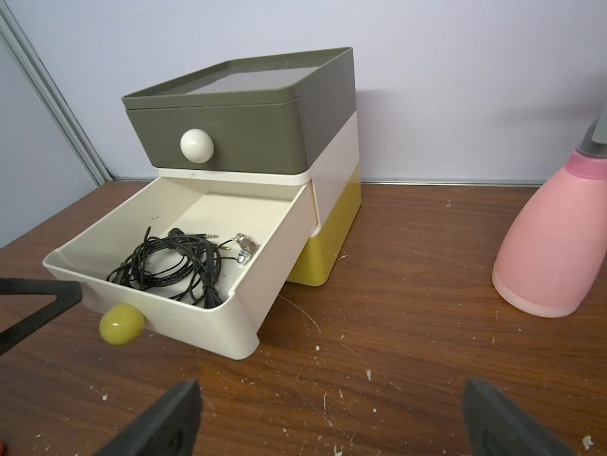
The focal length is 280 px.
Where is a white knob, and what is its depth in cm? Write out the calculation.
Location: (195, 141)
Opposite edges: (186, 157), (208, 134)
Size in pixels = √((208 - 186)² + (157 - 134)²) = 32 px
Real size ≈ 2.9 cm
Depth = focal length × real size / size in pixels = 280 × 2.9 / 32 = 25.4 cm
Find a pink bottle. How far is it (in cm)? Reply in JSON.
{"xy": [548, 263], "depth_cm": 26.3}
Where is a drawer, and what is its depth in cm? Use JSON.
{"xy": [269, 211], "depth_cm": 34.6}
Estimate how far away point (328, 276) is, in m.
0.376
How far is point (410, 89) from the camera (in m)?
0.452
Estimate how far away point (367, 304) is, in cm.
33.6
